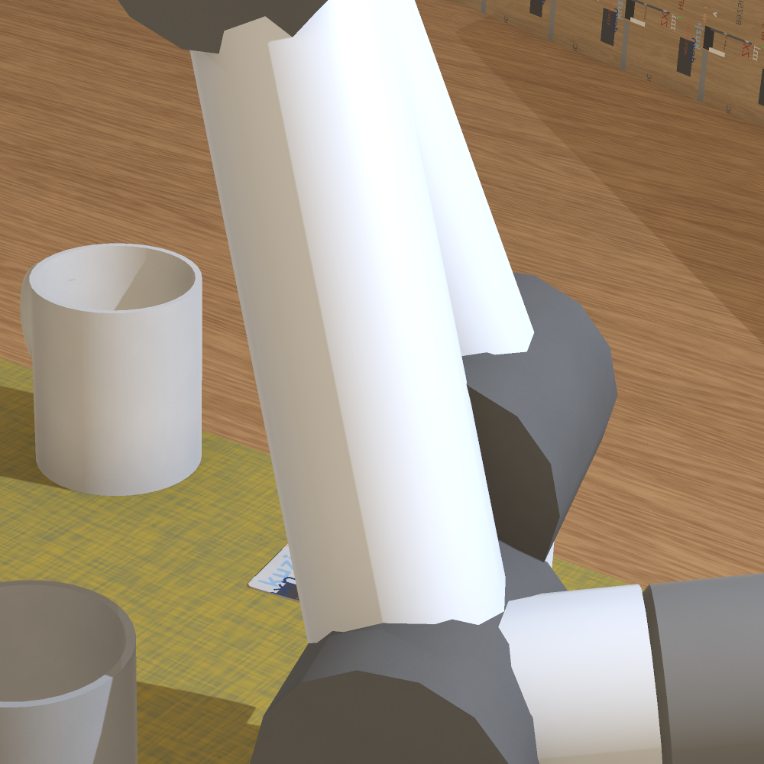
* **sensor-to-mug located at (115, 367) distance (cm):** 97.2
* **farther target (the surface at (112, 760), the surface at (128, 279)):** surface at (128, 279)
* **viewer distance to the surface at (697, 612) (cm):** 65.4
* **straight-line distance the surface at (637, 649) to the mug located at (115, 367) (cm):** 38.9
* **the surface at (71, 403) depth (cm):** 98.5
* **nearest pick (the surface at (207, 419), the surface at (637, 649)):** surface at (637, 649)
